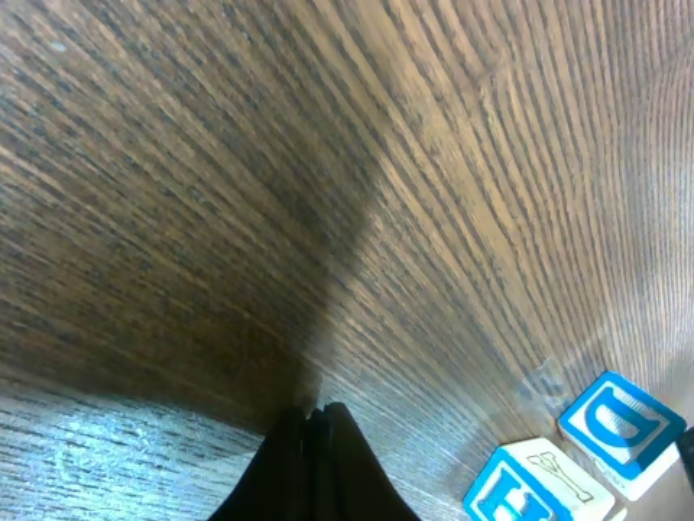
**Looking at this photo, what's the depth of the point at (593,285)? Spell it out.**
Fourteen centimetres

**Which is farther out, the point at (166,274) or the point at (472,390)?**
The point at (472,390)

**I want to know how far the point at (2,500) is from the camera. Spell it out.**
Seven centimetres

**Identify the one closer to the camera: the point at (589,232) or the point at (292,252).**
The point at (292,252)

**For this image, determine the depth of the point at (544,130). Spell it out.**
Ten centimetres

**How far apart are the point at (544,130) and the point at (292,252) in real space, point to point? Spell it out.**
Six centimetres

